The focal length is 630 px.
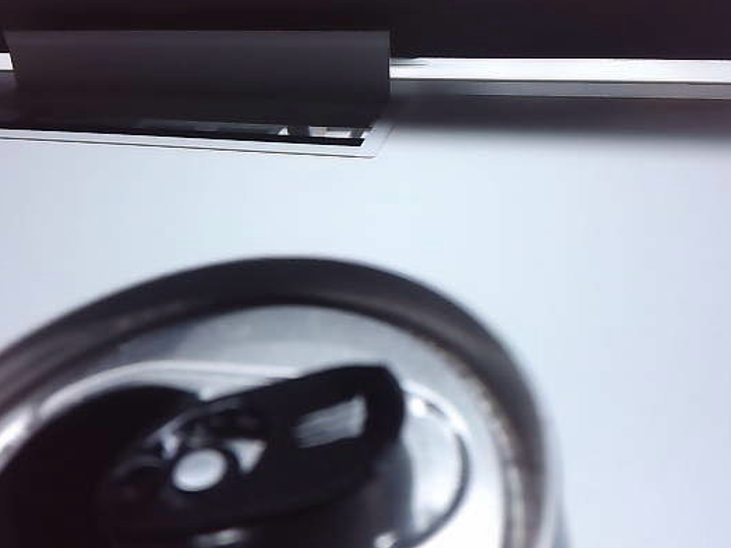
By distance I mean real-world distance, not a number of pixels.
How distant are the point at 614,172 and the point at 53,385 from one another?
0.32m

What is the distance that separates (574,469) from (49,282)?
0.28m

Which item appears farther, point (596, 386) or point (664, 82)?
point (664, 82)

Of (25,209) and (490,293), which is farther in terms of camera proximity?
(25,209)

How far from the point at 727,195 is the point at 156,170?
361mm

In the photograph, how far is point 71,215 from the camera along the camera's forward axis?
0.40 meters

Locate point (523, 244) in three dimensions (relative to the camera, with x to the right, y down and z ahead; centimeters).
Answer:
(8.3, -1.5, 33.0)

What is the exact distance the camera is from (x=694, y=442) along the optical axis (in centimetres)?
22.1

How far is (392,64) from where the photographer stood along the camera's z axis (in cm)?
54.4

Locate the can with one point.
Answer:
(251, 442)

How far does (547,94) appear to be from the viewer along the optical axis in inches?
19.60

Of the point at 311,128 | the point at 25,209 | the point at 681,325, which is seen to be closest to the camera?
the point at 681,325

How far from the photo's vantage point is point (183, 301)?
30.4 cm

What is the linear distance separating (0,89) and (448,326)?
556 millimetres

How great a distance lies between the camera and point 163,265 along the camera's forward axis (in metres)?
0.34

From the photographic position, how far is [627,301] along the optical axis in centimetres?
28.5

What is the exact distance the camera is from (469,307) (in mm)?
288

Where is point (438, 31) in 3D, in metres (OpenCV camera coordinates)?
(0.058, -0.192, 0.495)
